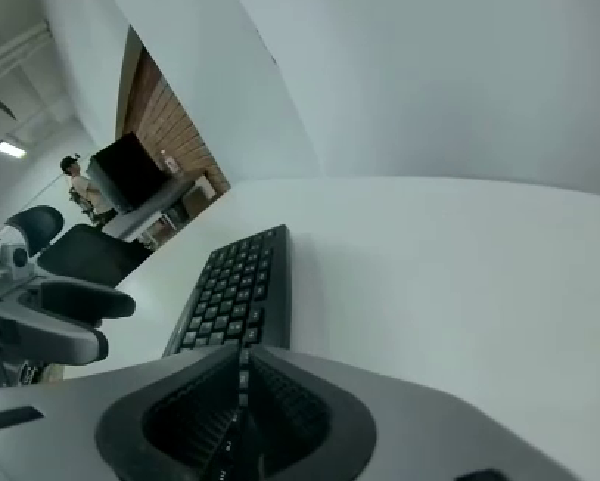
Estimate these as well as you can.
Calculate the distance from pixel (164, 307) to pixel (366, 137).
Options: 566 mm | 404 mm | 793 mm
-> 404 mm
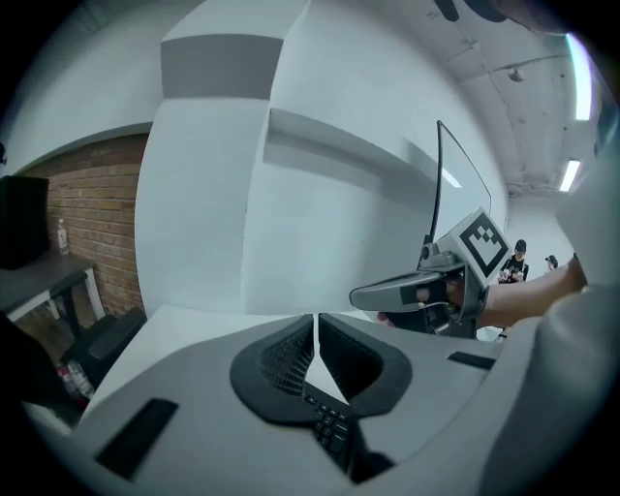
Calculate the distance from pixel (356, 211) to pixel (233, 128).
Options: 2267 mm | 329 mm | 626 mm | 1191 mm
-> 626 mm
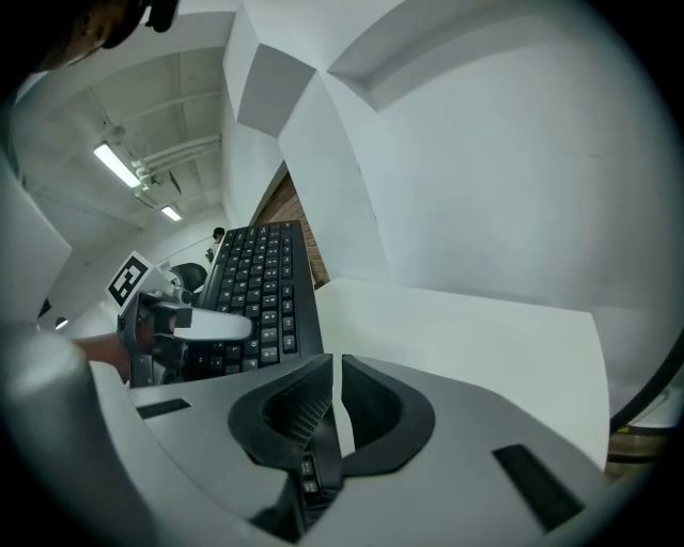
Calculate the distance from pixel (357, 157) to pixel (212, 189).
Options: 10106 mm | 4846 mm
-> 4846 mm
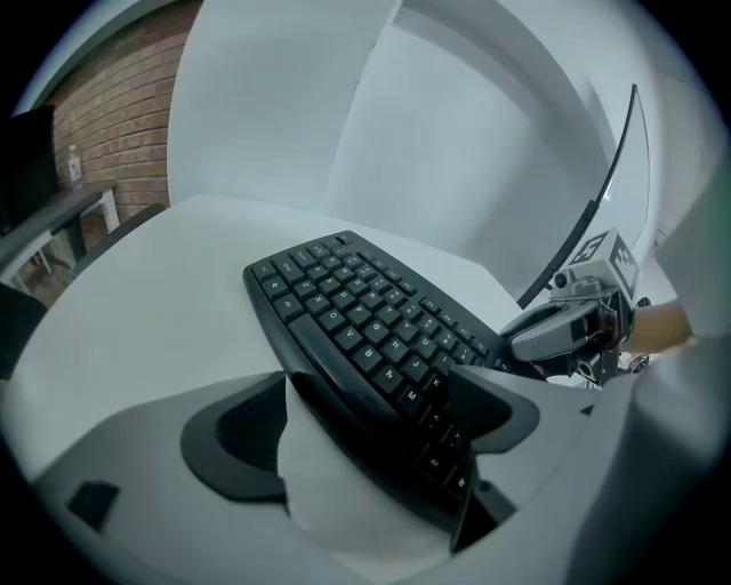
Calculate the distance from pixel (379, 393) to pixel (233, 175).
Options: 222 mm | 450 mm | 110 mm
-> 450 mm
